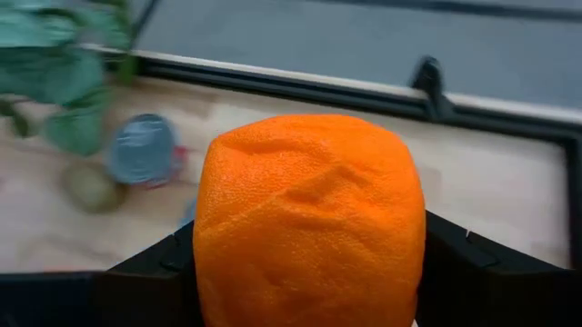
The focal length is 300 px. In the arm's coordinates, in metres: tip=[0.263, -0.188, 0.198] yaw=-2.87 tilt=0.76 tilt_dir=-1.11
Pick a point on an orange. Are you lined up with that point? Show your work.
Orange: pixel (309, 222)
Going straight down, the gripper lands at: (318, 211)
Error right in the picture ≈ 0.002 m
Error up in the picture ≈ -0.012 m
Picture right, in the arm's axes = (cos(yaw), sin(yaw)) = (cos(-2.87), sin(-2.87)) = (-0.963, -0.268)
Picture up, in the arm's axes = (-sin(yaw), cos(yaw)) = (0.268, -0.963)
Move = error right · picture right + error up · picture up = 0.002 · (-0.963, -0.268) + (-0.012) · (0.268, -0.963) = (-0.005, 0.011) m
Goal = tip + move = (0.263, -0.188) + (-0.005, 0.011) = (0.258, -0.177) m
Distance to move = √((-0.005)² + 0.011²) = 0.012 m
Lined up (within 0.02 m)? 0.012 < 0.02, so yes
